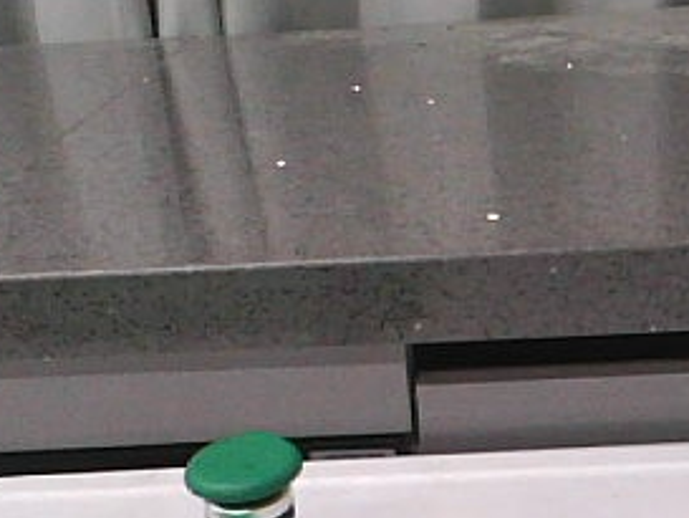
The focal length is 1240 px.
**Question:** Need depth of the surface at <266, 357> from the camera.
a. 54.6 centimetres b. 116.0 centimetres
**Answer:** a

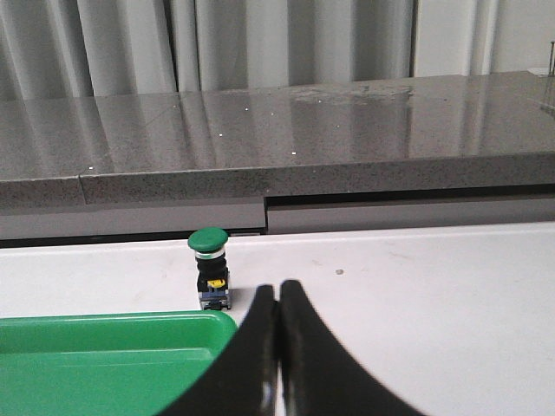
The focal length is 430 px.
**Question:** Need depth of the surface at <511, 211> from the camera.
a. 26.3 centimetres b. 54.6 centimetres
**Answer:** b

